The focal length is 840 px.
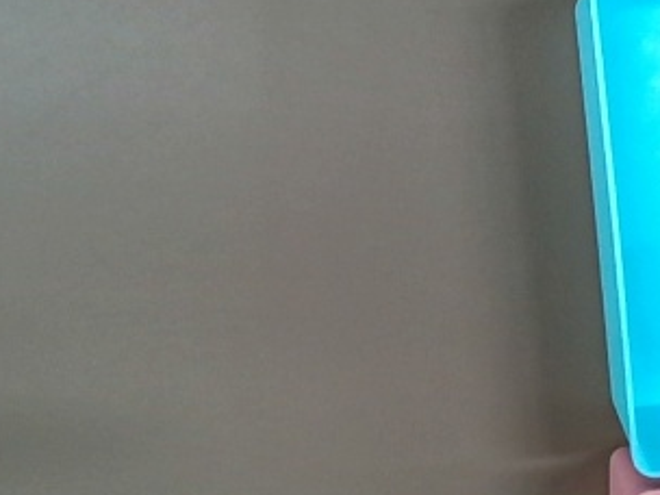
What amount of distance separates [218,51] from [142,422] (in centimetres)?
27.5

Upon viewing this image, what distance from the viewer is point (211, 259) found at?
616 mm

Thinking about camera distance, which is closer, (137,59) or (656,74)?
(656,74)

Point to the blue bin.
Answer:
(600, 211)

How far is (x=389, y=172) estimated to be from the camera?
594 mm

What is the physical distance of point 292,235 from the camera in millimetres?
608

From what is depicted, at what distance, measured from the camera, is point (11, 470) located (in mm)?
654

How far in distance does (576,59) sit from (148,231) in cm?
32.6

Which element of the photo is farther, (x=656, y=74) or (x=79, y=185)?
(x=79, y=185)

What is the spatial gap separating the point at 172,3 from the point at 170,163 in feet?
0.365

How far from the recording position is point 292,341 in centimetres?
61.8

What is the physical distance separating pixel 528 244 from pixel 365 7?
202 millimetres

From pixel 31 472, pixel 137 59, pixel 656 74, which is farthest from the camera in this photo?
pixel 31 472

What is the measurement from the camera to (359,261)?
605 mm

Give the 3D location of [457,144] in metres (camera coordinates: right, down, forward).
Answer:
(0.090, -0.073, 0.586)

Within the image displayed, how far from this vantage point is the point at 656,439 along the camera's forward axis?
1.776 ft

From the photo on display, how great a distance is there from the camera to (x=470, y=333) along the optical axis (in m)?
0.603

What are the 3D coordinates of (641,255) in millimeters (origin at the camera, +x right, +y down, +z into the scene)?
(225, 5, 584)
